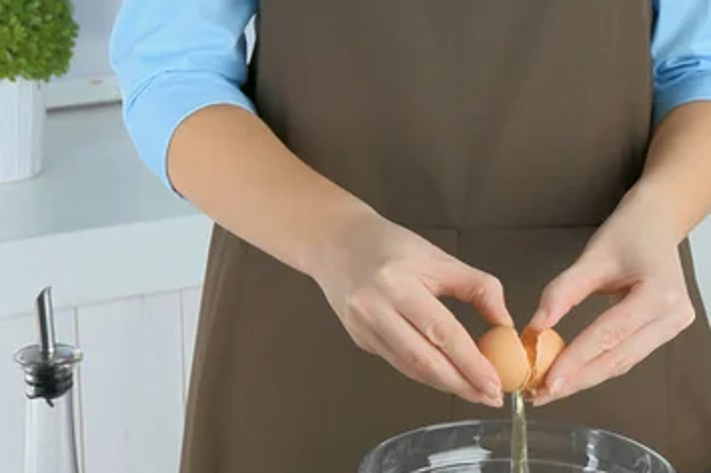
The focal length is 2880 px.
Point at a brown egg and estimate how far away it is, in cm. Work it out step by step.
Position in the image: (521, 355)
Edges: (477, 347), (555, 357)
Span in pixels = sqrt((555 - 477)**2 + (357 - 347)**2) = 79 px
True span ~ 5.4 cm
Distance = focal length * true span / span in pixels = 2880 * 5.4 / 79 = 196.9 cm
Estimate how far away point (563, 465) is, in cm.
208.6
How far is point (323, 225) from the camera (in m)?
2.104
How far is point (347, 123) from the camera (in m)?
2.381
